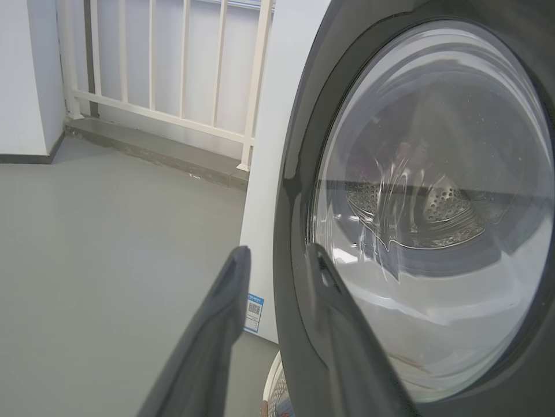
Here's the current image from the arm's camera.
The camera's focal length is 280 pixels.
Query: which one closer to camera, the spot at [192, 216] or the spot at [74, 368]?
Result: spot at [74, 368]
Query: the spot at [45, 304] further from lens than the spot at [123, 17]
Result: no
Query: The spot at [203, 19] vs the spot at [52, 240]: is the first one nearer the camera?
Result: no
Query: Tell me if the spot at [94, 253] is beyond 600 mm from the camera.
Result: yes
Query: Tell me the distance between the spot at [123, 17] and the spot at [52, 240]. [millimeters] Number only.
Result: 940
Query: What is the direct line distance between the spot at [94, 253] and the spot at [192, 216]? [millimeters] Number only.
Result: 317
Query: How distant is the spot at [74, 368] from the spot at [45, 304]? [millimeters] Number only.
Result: 185
